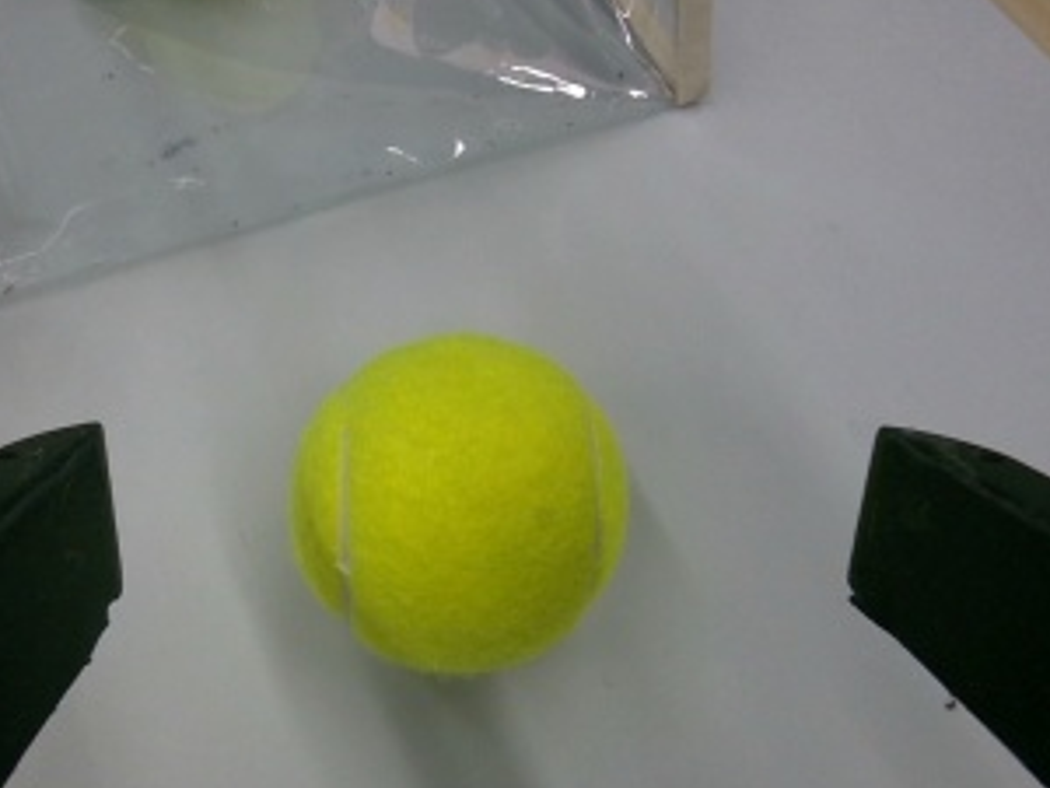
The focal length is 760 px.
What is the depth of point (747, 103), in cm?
24.1
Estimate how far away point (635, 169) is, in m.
0.23
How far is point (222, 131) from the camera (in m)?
0.23
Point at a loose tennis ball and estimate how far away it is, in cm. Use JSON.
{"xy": [460, 502], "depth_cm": 12.3}
